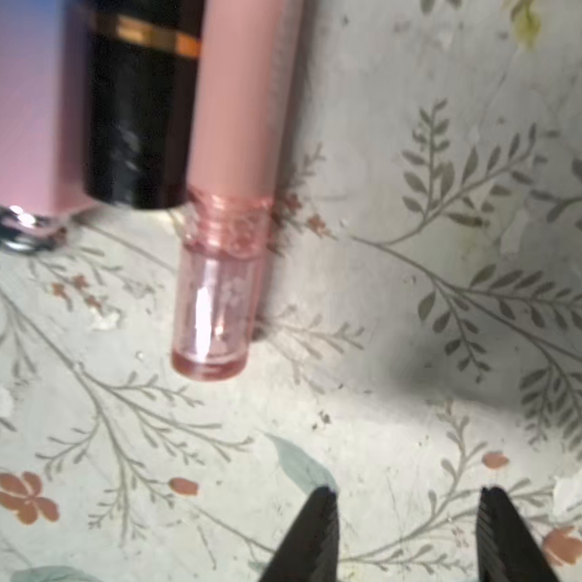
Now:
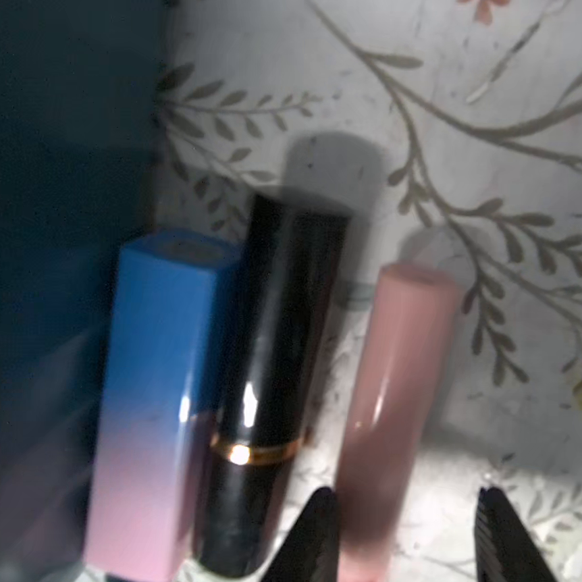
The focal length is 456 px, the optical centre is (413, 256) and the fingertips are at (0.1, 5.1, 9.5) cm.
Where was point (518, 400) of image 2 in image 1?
[450, 31]
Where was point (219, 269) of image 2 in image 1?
out of view
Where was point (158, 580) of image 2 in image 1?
[43, 213]
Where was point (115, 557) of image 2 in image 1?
out of view
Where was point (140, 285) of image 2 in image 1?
out of view
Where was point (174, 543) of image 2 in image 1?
[58, 167]
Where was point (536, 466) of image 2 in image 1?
[470, 114]
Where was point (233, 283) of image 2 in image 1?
out of view
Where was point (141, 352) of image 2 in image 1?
out of view
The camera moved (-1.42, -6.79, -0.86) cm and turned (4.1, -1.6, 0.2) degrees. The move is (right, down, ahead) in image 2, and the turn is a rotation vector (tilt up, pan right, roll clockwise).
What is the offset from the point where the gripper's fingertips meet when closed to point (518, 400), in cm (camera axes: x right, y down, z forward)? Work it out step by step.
In image 1: (450, 31)
Lens distortion: small
With the camera's turn undone = (450, 31) rotated by (-4.1, 1.6, -0.2) degrees = (461, 70)
Shift in y = 70 - 400 = -330 px
Pixels from centre = 70 - 256 = -186 px
Depth = (focal length * move down - pixels from centre * move ahead) / shift = (456 * (-6.79) - (-186) * (-0.86)) / (-330) = (-3096.24 - 159.96) / (-330) = -3256.2 / (-330) = 9.9 cm
Right of the camera: about 2.3 cm
Down from the camera: about 2.9 cm
Offset = (right, down, depth) - fingertips = (2.3, 2.9, 9.9) - (0.1, 5.1, 9.5) = (2.2, -2.2, 0.4) cm
Between the fingers? maybe
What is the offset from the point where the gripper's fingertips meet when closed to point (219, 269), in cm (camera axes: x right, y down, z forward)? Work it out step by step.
In image 1: out of view, so can't triangulate
Estimated depth: about 8.7 cm
Right of the camera = (x - centre x) * depth / focal length = (219 - 413) * 8.7 / 456 = -3.7 cm
Down from the camera = (y - centre y) * depth / focal length = (269 - 256) * 8.7 / 456 = 0.2 cm
Offset = (right, down, depth) - fingertips = (-3.7, 0.2, 8.7) - (0.1, 5.1, 9.5) = (-3.8, -4.9, -0.8) cm
Between the fingers? no
